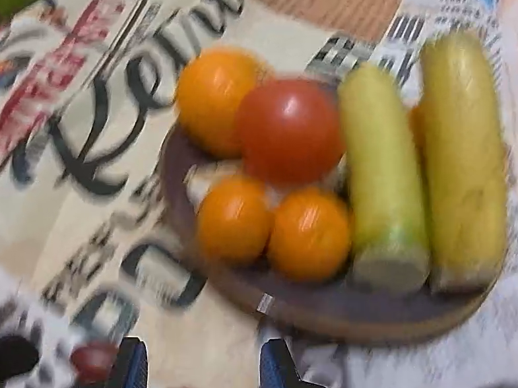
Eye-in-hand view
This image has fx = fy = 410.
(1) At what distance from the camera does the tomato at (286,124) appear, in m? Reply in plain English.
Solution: The z-distance from the camera to the tomato at (286,124) is 0.157 metres.
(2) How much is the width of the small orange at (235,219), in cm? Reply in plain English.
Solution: The physical width of the small orange at (235,219) comes out to 2.9 centimetres.
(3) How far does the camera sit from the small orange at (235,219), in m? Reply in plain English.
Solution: Looking through the camera, the small orange at (235,219) is about 0.153 metres away.
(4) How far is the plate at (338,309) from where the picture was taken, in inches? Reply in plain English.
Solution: The z-distance from the camera to the plate at (338,309) is 6.2 inches.
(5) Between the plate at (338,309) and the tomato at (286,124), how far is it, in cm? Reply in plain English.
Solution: The tomato at (286,124) and the plate at (338,309) sit about 7.7 centimetres from each other.
